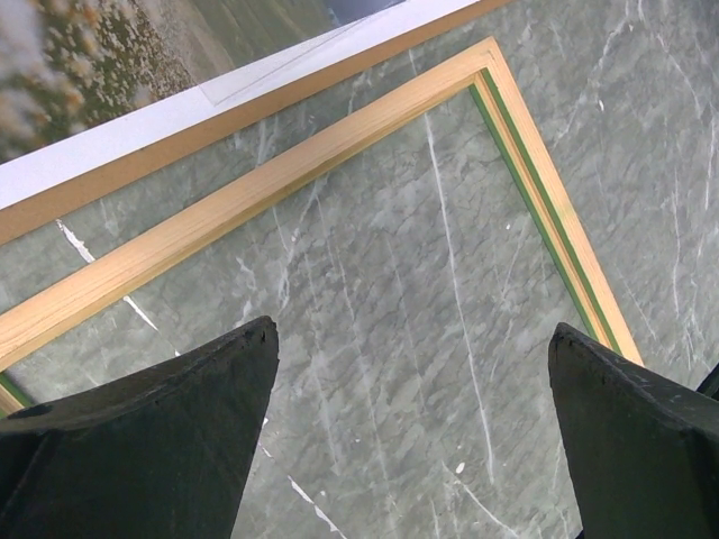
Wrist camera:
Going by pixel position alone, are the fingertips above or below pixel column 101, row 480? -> above
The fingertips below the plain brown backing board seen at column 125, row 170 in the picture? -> yes
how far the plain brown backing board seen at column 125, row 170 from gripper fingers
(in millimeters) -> around 177 millimeters
